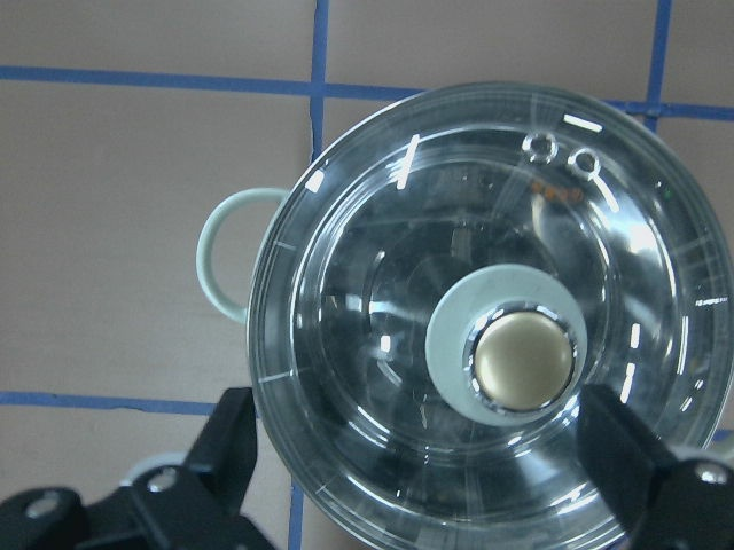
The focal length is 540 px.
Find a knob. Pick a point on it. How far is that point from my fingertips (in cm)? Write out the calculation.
Where the fingertips would meet: pixel (415, 403), depth ≈ 15.9 cm
Knob: pixel (523, 359), depth ≈ 20.3 cm
Ahead = object depth − fingertip depth = 20.3 − 15.9 = 4.4 cm
Right of the fingertips ≈ 4.4 cm
Down from the fingertips ≈ -0.6 cm
Straight-line distance = √(ahead² + right² + down²) = √(4.4² + 4.4² + (-0.6)²) = 6.3 cm
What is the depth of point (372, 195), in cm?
28.1
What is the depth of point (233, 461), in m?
0.12
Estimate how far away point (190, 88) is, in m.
0.39
